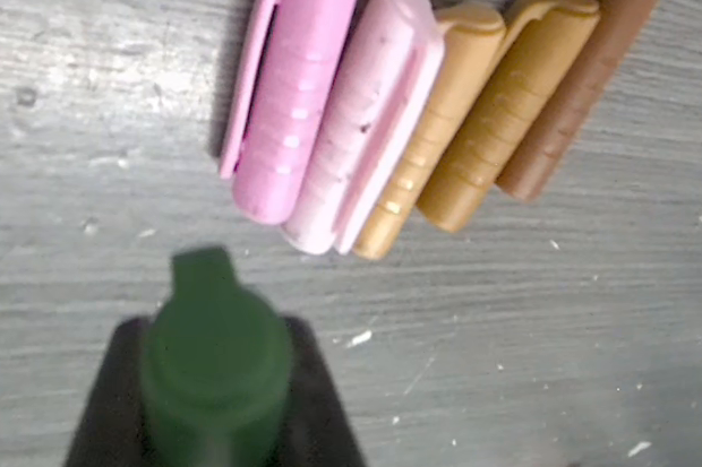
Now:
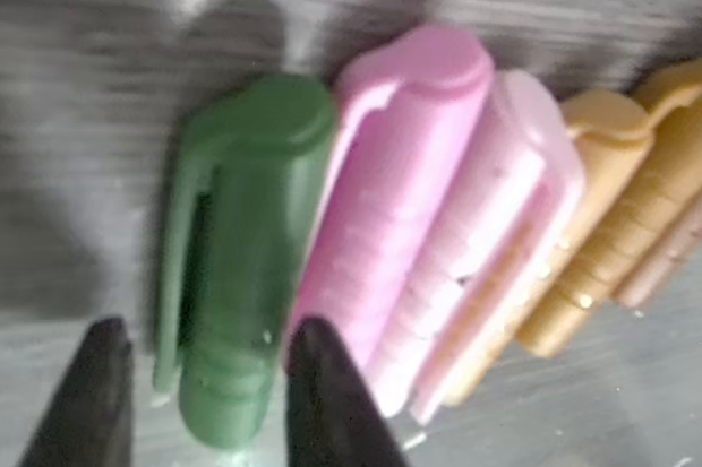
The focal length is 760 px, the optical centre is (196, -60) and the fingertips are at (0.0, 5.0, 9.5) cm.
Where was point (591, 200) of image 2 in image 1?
[459, 77]
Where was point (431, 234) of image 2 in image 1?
[335, 84]
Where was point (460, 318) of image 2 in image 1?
[362, 163]
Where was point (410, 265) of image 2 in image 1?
[322, 108]
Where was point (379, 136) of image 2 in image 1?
out of view
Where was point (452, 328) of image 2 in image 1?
[357, 172]
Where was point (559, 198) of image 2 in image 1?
[424, 59]
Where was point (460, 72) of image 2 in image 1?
out of view
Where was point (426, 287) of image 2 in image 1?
[337, 133]
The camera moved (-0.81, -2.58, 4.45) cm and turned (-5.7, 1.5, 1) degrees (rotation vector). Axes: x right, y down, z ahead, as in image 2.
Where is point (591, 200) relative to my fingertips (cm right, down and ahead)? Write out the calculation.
Match in image 1: (459, 77)
Lens distortion: small
Corrected for the turn = (459, 77) rotated by (5.7, -1.5, -1) degrees = (435, -5)
Parallax in y = -5 - 200 = -205 px
Pixels from centre = -5 - (-60) = 55 px
Depth = (focal length * move down - pixels from centre * move ahead) / parallax = (760 * (-2.58) - 55 * 4.45) / (-205) = (-1960.8 - 244.75) / (-205) = -2205.55 / (-205) = 10.8 cm
Right of the camera: about 5.7 cm
Down from the camera: about 3.4 cm
Offset = (right, down, depth) - fingertips = (5.7, 3.4, 10.8) - (0.0, 5.0, 9.5) = (5.7, -1.6, 1.3) cm
Would the fingertips close on that exact spot? no
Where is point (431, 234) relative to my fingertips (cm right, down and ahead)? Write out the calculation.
Match in image 1: (335, 84)
Lens distortion: small
Corrected for the turn = (335, 84) rotated by (5.7, -1.5, -1) degrees = (315, 4)
Parallax in y = 4 - 234 = -230 px
Pixels from centre = 4 - (-60) = 64 px
Depth = (focal length * move down - pixels from centre * move ahead) / parallax = (760 * (-2.58) - 64 * 4.45) / (-230) = (-1960.8 - 284.8) / (-230) = -2245.6 / (-230) = 9.8 cm
Right of the camera: about 3.0 cm
Down from the camera: about 3.5 cm
Offset = (right, down, depth) - fingertips = (3.0, 3.5, 9.8) - (0.0, 5.0, 9.5) = (3.0, -1.5, 0.3) cm
Would the fingertips close on that exact spot? maybe
